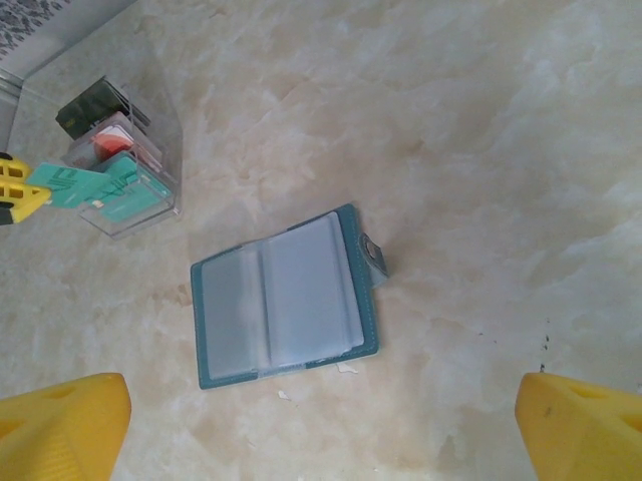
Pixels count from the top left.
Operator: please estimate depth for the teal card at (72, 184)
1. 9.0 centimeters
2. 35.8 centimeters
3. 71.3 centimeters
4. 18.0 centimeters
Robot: 2.
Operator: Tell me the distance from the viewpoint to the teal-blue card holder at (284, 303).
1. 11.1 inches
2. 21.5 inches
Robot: 1.
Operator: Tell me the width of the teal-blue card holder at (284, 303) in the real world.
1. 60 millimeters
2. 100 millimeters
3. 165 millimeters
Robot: 2.
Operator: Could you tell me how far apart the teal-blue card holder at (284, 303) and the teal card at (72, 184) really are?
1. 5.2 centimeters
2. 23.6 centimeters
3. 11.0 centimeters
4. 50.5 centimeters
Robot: 2.
